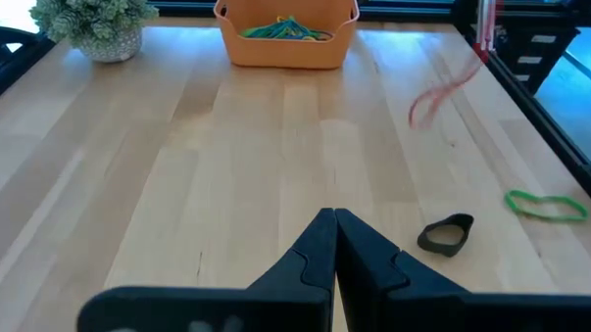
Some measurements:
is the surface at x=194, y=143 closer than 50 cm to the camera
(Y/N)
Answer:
Y
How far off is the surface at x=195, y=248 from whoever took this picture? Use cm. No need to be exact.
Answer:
Roughly 28 cm.
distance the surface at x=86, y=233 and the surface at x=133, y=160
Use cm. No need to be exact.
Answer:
I'd say 9 cm.
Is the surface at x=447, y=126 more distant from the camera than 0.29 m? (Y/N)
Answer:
Y
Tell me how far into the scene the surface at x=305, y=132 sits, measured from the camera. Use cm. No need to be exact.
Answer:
Maybe 39 cm.
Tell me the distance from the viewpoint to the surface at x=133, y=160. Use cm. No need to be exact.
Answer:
Looks like 35 cm.
